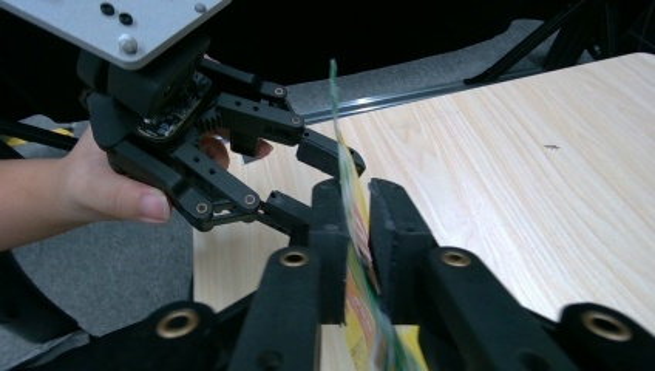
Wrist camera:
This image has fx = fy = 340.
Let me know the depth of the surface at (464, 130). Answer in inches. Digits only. 14.8
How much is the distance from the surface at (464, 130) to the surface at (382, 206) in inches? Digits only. 12.8
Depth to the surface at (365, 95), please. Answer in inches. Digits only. 48.2
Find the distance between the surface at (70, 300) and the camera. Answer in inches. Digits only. 36.5
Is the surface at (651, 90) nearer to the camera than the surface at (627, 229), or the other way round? surface at (627, 229)
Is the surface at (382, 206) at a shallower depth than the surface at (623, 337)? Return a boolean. False
